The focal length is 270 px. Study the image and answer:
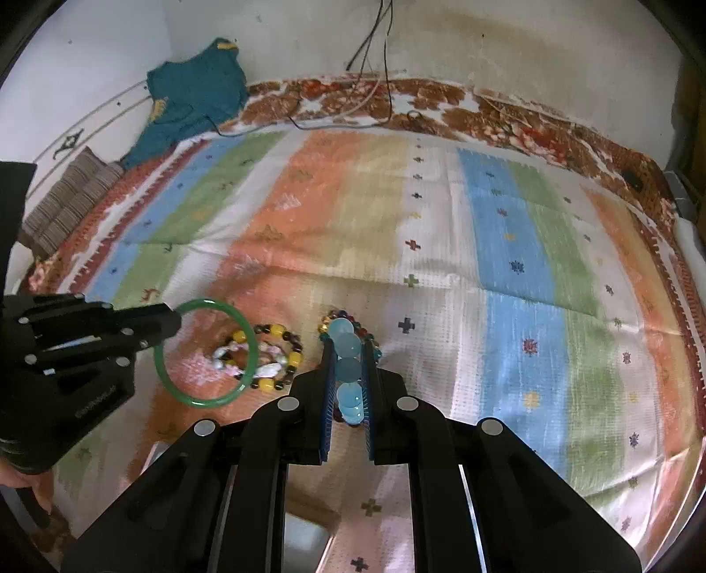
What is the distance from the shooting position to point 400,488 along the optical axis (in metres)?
0.17

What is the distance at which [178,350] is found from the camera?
0.24 m

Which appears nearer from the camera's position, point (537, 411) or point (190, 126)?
point (537, 411)

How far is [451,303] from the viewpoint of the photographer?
0.893 feet

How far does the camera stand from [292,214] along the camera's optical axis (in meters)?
0.37

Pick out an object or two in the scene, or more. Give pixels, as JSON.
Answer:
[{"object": "light blue beaded bracelet", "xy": [349, 370]}]

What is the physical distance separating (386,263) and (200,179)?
421mm

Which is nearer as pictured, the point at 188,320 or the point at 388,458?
the point at 388,458

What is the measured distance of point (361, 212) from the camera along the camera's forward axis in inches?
14.50

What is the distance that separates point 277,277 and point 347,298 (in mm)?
86

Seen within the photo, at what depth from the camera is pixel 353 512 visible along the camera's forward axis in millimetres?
160

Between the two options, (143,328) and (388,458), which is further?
(143,328)

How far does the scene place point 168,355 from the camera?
0.783 ft

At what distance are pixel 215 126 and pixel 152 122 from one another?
0.846ft

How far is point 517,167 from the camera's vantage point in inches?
18.39

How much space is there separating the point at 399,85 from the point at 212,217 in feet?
2.28

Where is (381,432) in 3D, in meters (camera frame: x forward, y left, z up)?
(0.071, -0.009, -0.042)

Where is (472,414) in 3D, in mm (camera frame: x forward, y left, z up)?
(208, -108, -114)
